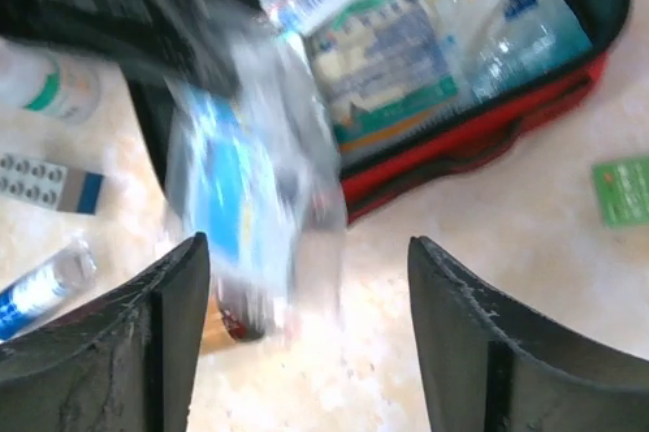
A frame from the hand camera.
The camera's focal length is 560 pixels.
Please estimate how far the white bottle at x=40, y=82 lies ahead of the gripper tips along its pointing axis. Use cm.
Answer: 21.9
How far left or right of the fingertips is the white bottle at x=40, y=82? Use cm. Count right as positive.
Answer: -19.2
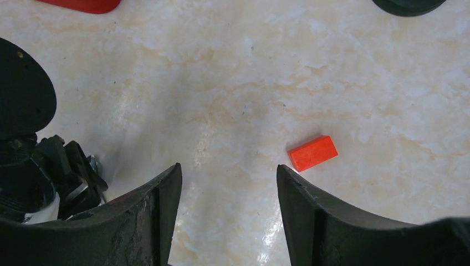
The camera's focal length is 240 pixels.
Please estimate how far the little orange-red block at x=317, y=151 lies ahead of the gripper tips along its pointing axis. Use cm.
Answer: 8.4
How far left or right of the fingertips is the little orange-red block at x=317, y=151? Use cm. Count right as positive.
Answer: 10.0
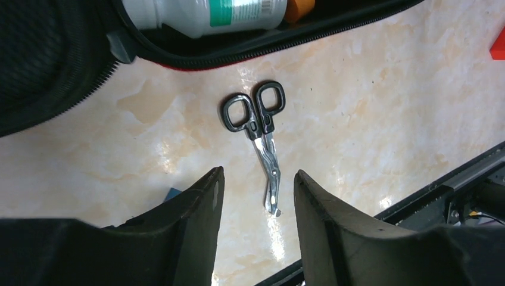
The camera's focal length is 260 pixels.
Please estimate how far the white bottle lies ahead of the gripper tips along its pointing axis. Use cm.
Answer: 7.2
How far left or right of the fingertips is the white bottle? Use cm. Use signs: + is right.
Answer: -3.4
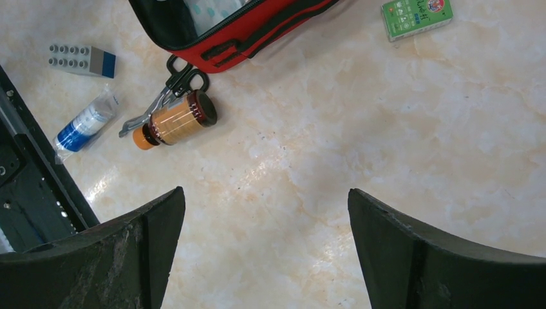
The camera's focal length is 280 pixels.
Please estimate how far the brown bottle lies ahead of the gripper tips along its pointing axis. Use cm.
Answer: 15.1
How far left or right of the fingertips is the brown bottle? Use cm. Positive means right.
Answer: -9.0
